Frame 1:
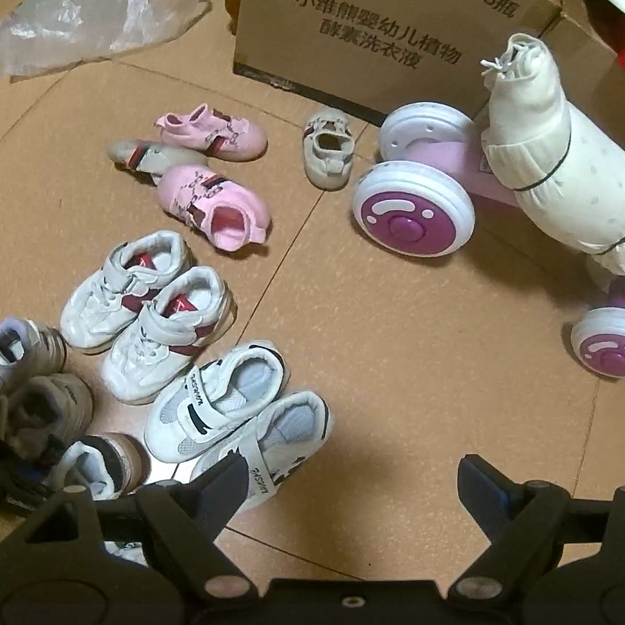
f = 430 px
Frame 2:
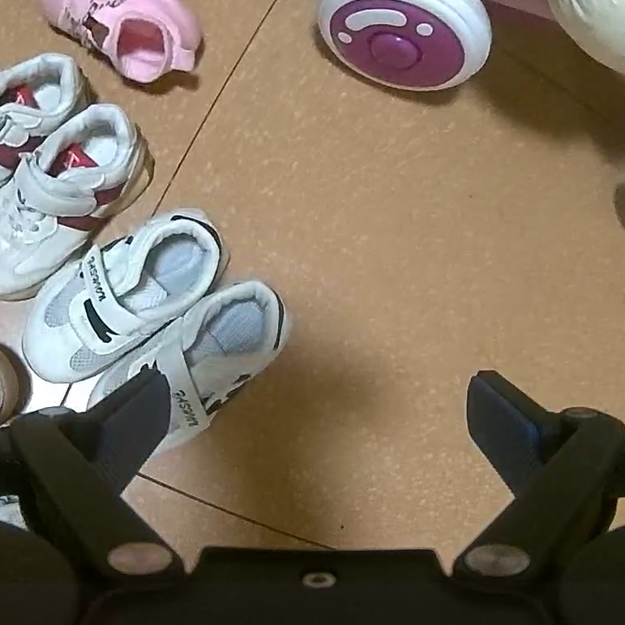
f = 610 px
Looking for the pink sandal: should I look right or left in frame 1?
left
